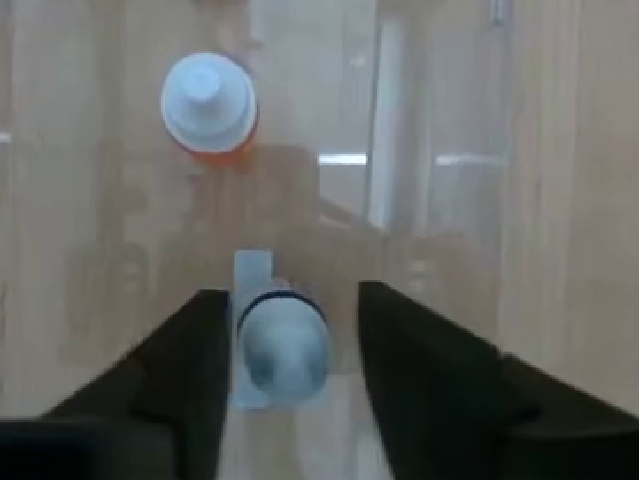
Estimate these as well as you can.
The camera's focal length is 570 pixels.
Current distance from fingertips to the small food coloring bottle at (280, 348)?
1.1 cm
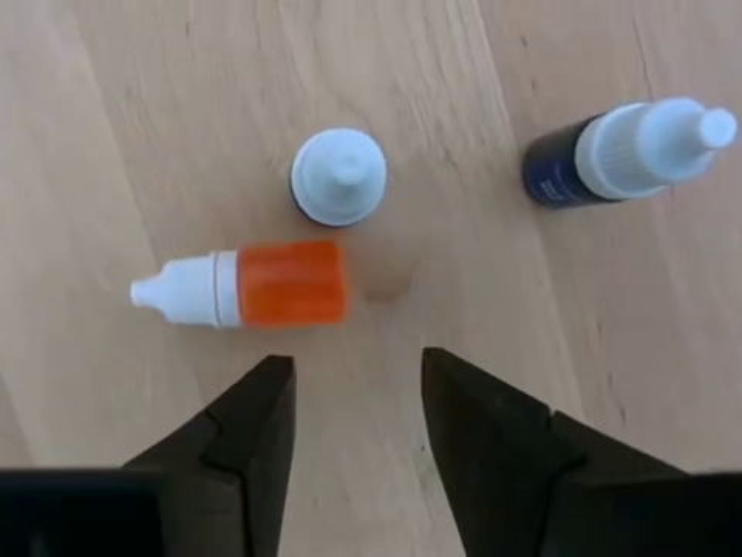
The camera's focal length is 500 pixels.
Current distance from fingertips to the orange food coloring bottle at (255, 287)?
2.8 cm
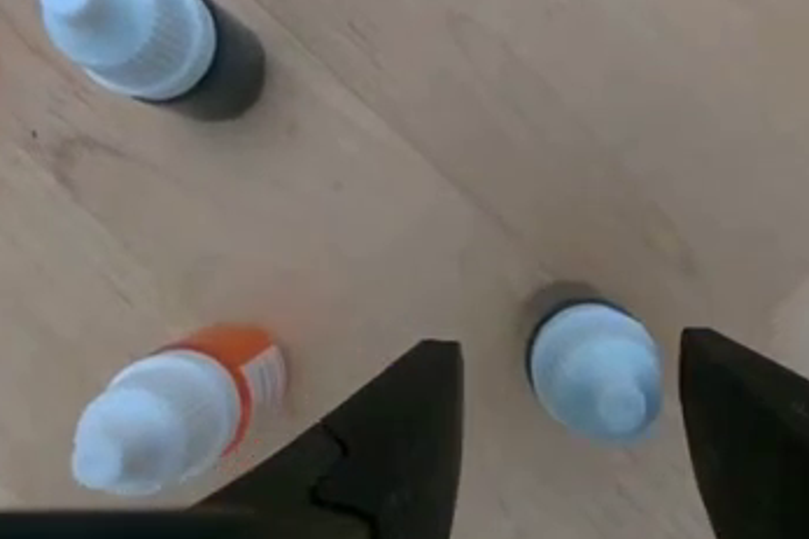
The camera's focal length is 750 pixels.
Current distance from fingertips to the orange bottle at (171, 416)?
5.4 cm
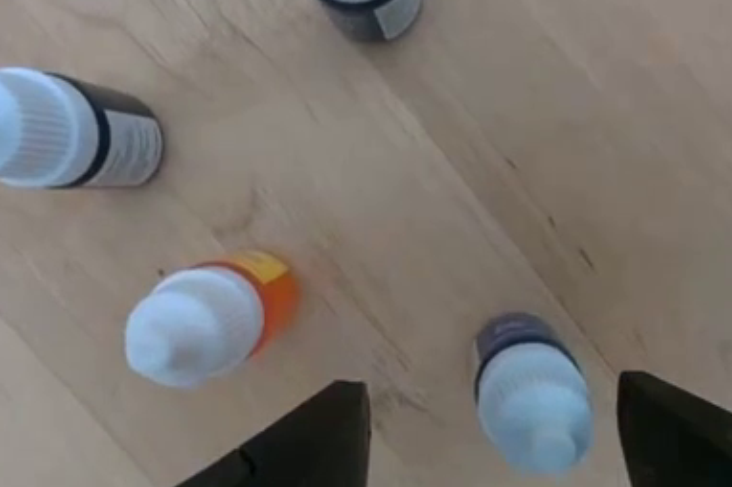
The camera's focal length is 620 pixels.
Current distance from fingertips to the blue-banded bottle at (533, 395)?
2.2 cm
